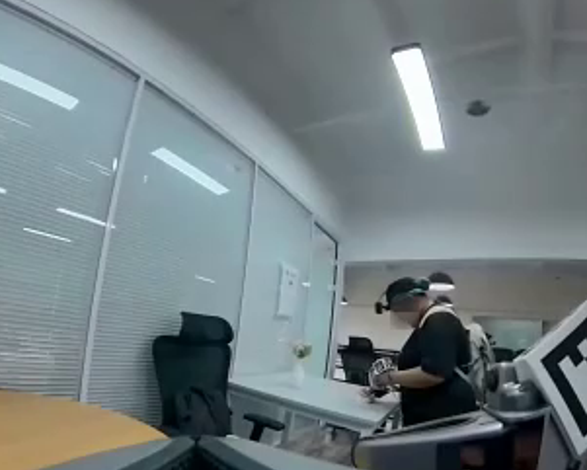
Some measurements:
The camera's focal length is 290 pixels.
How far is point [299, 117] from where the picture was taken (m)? 3.19 m, roughly.
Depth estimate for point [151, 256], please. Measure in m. Estimated at 1.35 m.
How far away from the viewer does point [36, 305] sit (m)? The depth is 0.81 m.
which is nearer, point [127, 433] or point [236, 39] Point [127, 433] is closest.
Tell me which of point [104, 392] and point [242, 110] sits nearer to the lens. Point [104, 392] is closer to the camera.
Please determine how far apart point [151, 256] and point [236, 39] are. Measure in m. Looks like 2.08 m.
